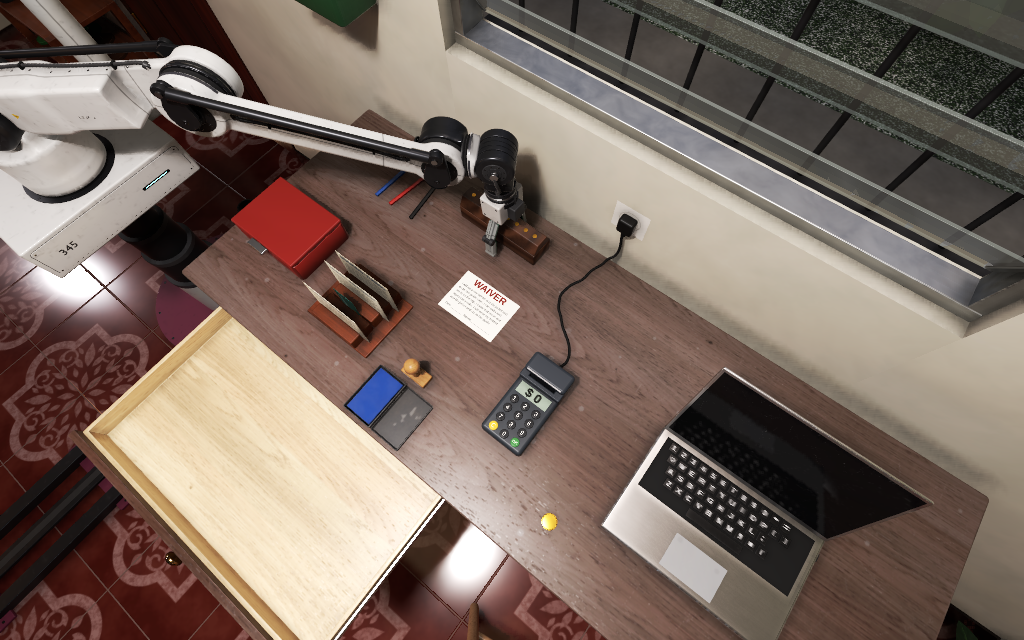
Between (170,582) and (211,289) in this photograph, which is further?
(170,582)

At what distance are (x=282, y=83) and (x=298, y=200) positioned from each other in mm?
808

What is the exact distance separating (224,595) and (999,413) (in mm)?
1354

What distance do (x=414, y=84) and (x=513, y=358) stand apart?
675mm

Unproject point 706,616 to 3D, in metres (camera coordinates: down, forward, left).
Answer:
(0.507, 0.829, -0.333)

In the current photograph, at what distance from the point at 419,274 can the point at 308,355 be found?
0.29 metres

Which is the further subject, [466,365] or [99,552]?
[99,552]

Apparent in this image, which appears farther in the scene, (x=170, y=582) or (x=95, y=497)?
(x=95, y=497)

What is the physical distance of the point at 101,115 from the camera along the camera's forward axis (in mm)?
838

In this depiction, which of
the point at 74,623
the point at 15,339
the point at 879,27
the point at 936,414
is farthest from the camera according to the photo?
the point at 879,27

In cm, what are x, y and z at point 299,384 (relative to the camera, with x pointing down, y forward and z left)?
(14.8, 110.8, 48.6)

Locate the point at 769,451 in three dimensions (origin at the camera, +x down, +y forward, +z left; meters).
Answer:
(0.219, 0.807, -0.429)

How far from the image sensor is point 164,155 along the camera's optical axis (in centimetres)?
108.1

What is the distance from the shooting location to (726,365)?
3.279ft

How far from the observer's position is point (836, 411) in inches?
37.76

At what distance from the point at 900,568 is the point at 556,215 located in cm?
95.0

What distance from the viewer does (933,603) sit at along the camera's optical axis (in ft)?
2.72

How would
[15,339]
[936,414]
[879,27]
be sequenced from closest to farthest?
[936,414] < [15,339] < [879,27]

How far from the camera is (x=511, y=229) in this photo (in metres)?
1.06

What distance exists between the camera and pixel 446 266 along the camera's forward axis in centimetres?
110.2

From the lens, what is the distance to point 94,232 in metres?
1.05

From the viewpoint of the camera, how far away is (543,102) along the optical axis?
0.90m

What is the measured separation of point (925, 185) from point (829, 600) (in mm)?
2042
